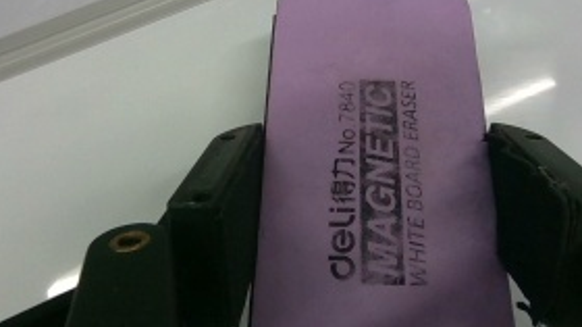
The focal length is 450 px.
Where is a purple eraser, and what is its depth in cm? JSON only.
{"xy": [383, 319], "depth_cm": 7.7}
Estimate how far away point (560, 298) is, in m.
0.07
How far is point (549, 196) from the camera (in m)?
0.07
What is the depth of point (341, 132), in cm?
9.1
